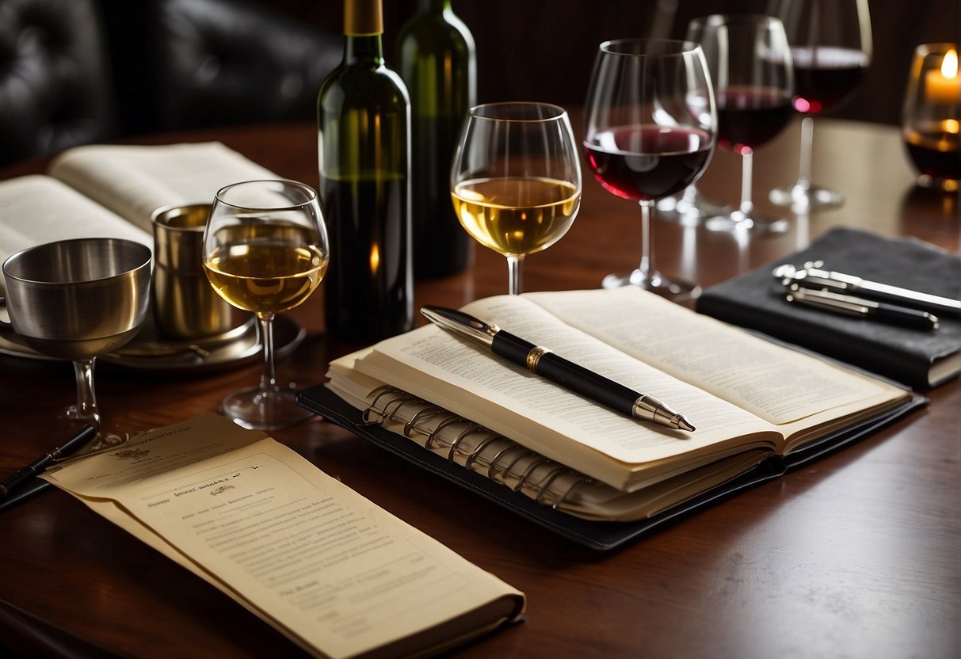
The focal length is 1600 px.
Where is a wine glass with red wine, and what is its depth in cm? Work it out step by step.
Location: (649, 135)
Edge pixels: (649, 39), (649, 289)
Size in the image = 289 - 39 = 250 px
True size ≈ 17.5 cm
Depth = focal length * true size / size in the image = 1600 * 17.5 / 250 = 112.0 cm
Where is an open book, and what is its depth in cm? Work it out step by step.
Location: (595, 436)
Edge pixels: (306, 392), (912, 401)
Size in the image = sqrt((912 - 306)^2 + (401 - 392)^2) = 606 px
True size ≈ 35.1 cm
Depth = focal length * true size / size in the image = 1600 * 35.1 / 606 = 92.7 cm
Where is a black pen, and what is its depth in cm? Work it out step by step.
Location: (559, 368)
Edge pixels: (423, 306), (692, 432)
Size in the image = sqrt((692 - 423)^2 + (432 - 306)^2) = 297 px
True size ≈ 17.0 cm
Depth = focal length * true size / size in the image = 1600 * 17.0 / 297 = 91.6 cm
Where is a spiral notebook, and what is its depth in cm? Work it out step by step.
Location: (543, 475)
Edge pixels: (298, 398), (923, 403)
Size in the image = sqrt((923 - 298)^2 + (403 - 398)^2) = 625 px
True size ≈ 34.5 cm
Depth = focal length * true size / size in the image = 1600 * 34.5 / 625 = 88.3 cm
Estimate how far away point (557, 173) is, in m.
1.02
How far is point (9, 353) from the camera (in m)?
1.05
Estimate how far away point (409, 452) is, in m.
0.91
